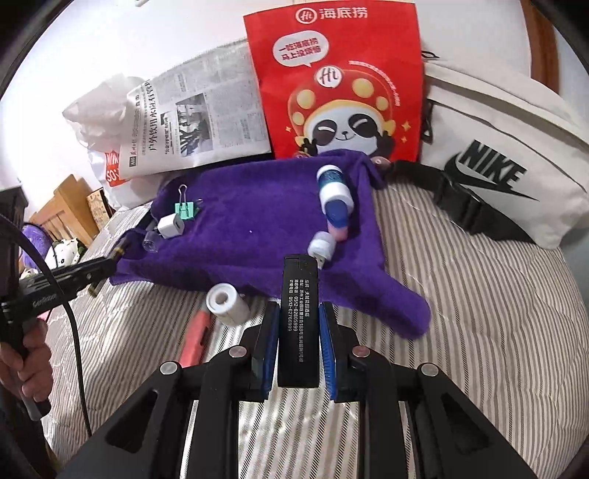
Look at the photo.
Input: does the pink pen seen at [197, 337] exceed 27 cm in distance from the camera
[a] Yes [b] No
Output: b
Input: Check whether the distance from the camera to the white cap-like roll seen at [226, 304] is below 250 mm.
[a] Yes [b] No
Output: a
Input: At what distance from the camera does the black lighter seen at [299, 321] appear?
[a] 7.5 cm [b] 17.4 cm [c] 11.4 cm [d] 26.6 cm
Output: c
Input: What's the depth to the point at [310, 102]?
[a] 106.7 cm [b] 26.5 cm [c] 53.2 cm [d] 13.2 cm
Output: b
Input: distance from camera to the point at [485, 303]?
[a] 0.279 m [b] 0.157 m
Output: b
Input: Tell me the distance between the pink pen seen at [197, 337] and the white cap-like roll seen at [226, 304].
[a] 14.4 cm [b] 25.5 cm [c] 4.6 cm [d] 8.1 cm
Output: c
